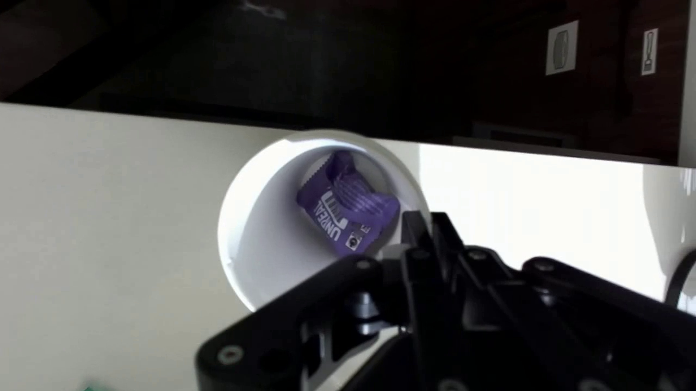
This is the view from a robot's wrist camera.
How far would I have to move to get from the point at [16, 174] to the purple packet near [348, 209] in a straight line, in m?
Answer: 0.184 meters
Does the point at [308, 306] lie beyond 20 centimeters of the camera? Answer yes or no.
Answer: no
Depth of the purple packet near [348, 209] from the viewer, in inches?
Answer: 9.0 inches
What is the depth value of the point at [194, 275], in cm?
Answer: 26.6 centimeters
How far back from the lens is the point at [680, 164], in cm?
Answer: 59.7 centimeters
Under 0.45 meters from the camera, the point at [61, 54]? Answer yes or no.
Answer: no
